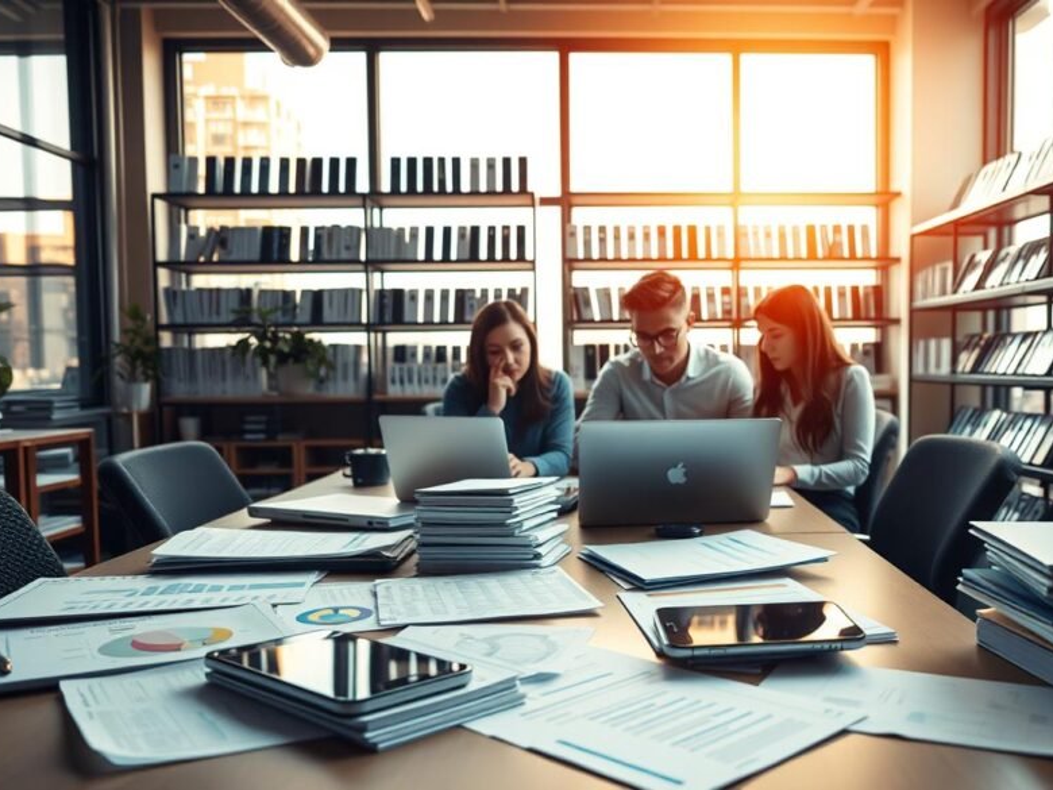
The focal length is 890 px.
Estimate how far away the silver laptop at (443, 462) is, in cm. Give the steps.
Opposite edges: (386, 457), (508, 457)
True size ≈ 23.8 cm
Apparent size = 508 - 386 = 122 px
Distance from the camera = focal length · true size / apparent size = 890 · 23.8 / 122 = 173.6 cm
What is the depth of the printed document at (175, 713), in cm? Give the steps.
Opposite edges: (98, 763), (323, 730)
True size ≈ 19.1 cm
Apparent size = √((323 - 98)² + (763 - 730)²) = 227 px
Distance from the camera = focal length · true size / apparent size = 890 · 19.1 / 227 = 74.9 cm
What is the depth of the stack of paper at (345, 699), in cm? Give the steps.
Opposite edges: (204, 659), (523, 701)
True size ≈ 27.0 cm
Apparent size = √((523 - 204)² + (701 - 659)²) = 322 px
Distance from the camera = focal length · true size / apparent size = 890 · 27.0 / 322 = 74.6 cm
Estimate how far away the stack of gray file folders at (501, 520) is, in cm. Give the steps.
Opposite edges: (414, 531), (569, 525)
True size ≈ 22.8 cm
Apparent size = √((569 - 414)² + (531 - 525)²) = 155 px
Distance from the camera = focal length · true size / apparent size = 890 · 22.8 / 155 = 130.9 cm
